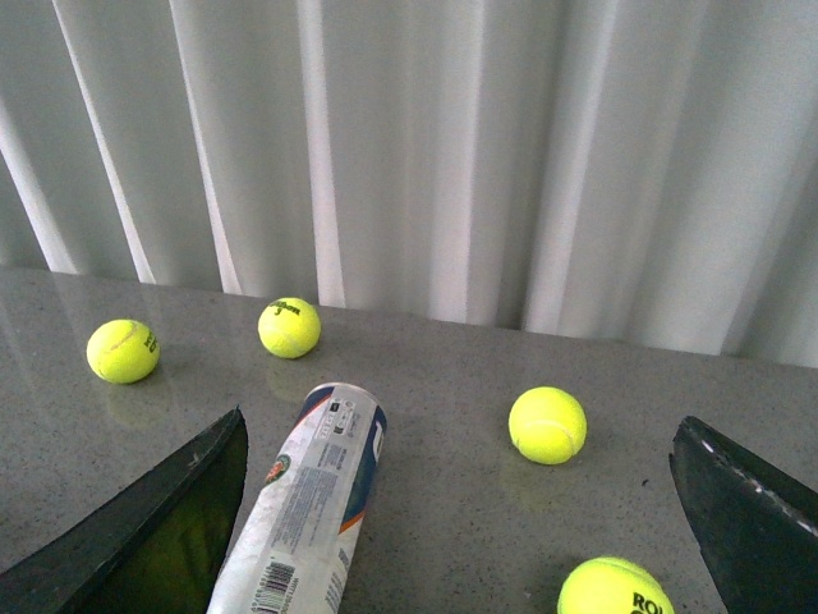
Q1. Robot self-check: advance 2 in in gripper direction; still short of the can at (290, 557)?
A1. Yes.

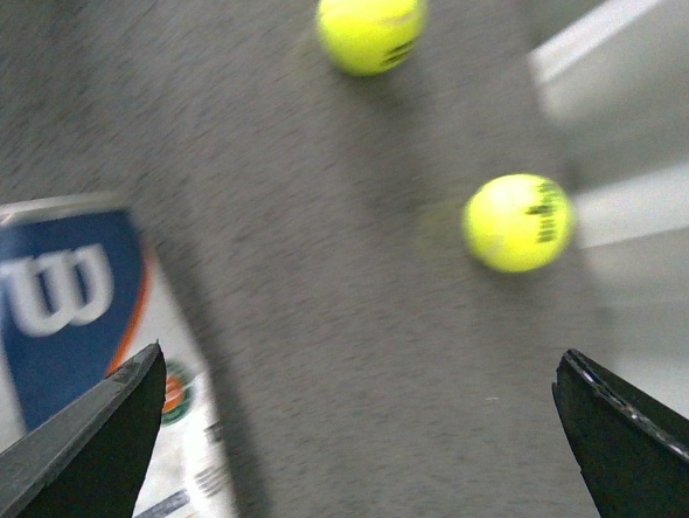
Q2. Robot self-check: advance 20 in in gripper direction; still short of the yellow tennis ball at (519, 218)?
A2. No.

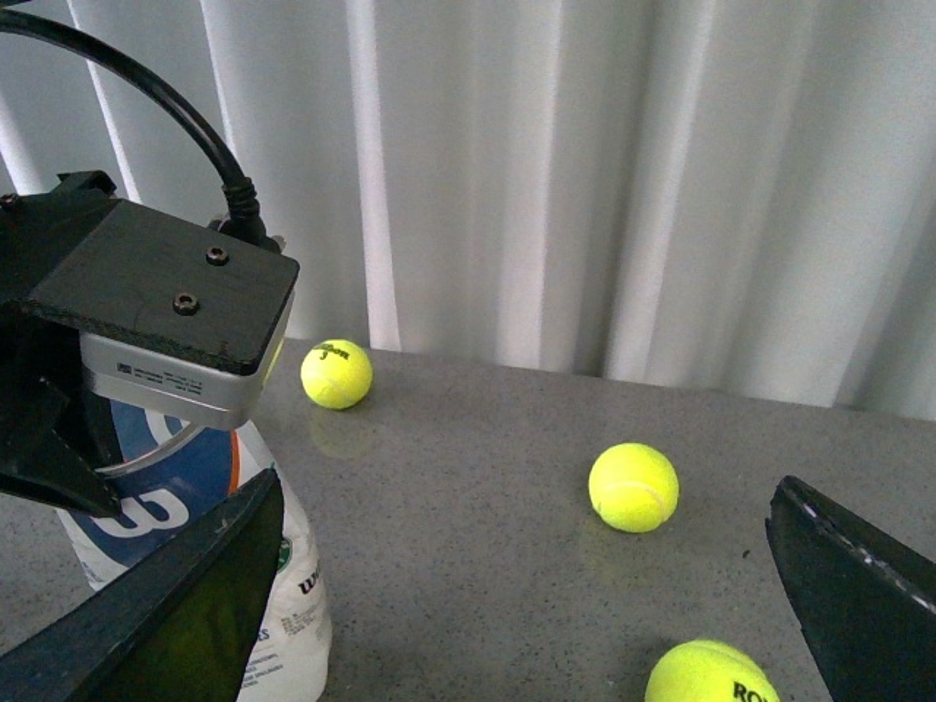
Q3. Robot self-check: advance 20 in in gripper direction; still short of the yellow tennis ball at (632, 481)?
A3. No.

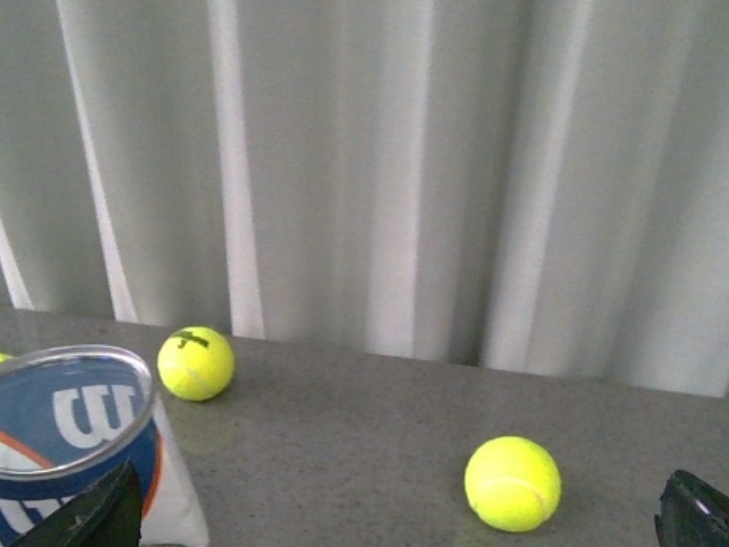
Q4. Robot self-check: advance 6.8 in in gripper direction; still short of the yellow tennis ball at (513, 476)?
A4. Yes.

